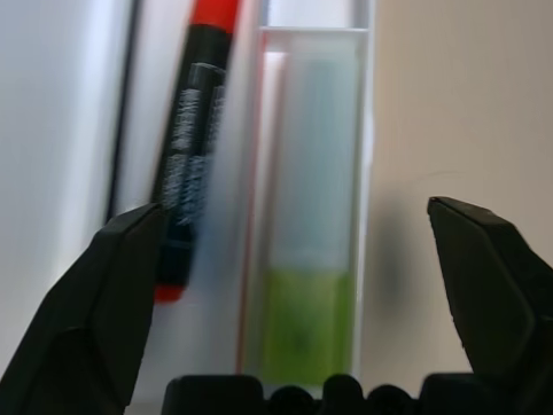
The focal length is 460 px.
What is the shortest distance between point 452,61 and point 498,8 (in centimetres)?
2.7

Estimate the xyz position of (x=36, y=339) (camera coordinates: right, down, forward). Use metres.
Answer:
(-0.039, 0.021, 0.072)

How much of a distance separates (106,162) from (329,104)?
0.08m

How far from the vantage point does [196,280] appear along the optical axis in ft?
0.50

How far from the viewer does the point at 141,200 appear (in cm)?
15.5

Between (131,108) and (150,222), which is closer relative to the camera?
(150,222)

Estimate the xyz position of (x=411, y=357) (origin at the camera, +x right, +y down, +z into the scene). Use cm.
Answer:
(4.4, 4.9, 15.1)

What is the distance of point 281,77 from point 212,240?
6.2cm

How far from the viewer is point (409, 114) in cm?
16.3

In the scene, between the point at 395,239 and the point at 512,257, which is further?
the point at 395,239

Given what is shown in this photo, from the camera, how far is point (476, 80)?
0.535 ft

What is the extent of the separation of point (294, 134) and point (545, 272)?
9.1 cm

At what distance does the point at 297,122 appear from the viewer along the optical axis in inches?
6.18

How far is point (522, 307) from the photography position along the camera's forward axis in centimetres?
8.0

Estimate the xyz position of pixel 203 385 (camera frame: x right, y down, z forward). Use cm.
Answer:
(-1.1, 2.6, 6.6)

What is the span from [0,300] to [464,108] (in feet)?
0.53

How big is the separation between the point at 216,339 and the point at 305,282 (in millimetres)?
36

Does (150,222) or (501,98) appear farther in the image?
(501,98)

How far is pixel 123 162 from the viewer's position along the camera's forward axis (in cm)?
15.8

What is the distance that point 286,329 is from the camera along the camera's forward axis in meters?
0.14

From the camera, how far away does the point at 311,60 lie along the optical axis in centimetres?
16.0
